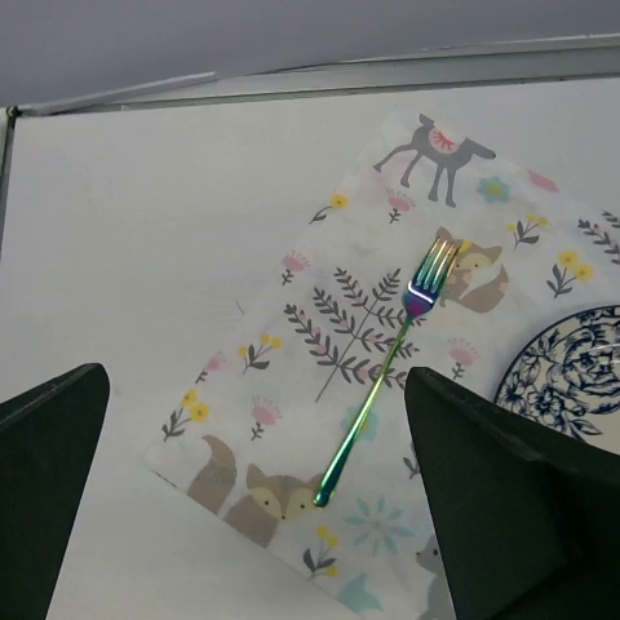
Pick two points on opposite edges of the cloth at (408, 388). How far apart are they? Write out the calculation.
Actual size: about 34.9 cm
Opposite edges: (282, 560), (558, 188)
Size in the image = sqrt((558 - 282)^2 + (560 - 188)^2) = 463 px
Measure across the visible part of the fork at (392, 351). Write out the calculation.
Actual size: about 21.8 cm
Opposite edges: (315, 505), (448, 241)
Size in the image = sqrt((448 - 315)^2 + (505 - 241)^2) = 296 px
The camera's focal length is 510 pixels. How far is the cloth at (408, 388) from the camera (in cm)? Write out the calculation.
Distance = focal length * actual size / size in the image = 510 * 34.9 / 463 = 38.4 cm
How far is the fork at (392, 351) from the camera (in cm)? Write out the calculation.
Distance = focal length * actual size / size in the image = 510 * 21.8 / 296 = 37.6 cm
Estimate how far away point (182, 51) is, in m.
0.434
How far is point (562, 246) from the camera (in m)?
0.381
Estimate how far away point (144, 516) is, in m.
0.341
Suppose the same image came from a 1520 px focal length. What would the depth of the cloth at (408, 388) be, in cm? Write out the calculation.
Distance = focal length * actual size / size in the image = 1520 * 34.9 / 463 = 114.6 cm
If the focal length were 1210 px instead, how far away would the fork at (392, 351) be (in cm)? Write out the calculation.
Distance = focal length * actual size / size in the image = 1210 * 21.8 / 296 = 89.1 cm
